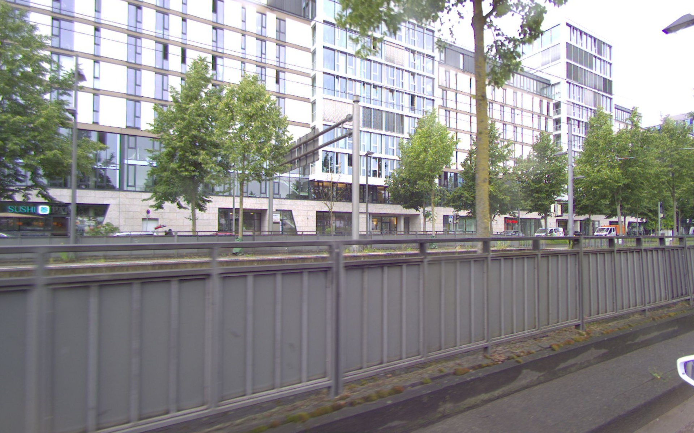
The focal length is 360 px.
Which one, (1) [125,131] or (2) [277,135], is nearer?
(2) [277,135]

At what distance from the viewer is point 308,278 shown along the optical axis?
888 cm

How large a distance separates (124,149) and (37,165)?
542 inches

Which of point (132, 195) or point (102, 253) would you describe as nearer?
point (102, 253)

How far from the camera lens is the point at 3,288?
7417mm

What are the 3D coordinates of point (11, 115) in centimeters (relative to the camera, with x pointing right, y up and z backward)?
(-1594, 470, -1677)

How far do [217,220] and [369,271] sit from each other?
3372 centimetres

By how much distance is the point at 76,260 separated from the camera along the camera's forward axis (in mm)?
10283

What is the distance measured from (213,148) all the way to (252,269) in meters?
14.0

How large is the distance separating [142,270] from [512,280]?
975cm

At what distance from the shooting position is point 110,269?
30.9 ft

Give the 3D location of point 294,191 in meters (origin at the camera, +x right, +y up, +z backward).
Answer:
(-6.59, 3.16, -42.30)

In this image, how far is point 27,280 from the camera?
27.6 feet

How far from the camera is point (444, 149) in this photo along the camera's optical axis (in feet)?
57.8

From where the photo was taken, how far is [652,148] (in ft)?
92.4

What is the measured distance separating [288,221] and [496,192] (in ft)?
74.3

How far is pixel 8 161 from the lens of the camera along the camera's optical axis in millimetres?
19745

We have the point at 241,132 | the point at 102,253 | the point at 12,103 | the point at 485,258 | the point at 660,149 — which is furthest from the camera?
the point at 660,149

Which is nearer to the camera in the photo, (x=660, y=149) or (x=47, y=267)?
(x=47, y=267)

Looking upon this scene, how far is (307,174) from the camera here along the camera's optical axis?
4216cm

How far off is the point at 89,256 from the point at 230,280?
611 cm

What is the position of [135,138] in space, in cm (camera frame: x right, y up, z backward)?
(-2229, 806, -3694)

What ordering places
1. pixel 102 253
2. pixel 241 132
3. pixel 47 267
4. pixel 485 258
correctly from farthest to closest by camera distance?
1. pixel 241 132
2. pixel 102 253
3. pixel 47 267
4. pixel 485 258
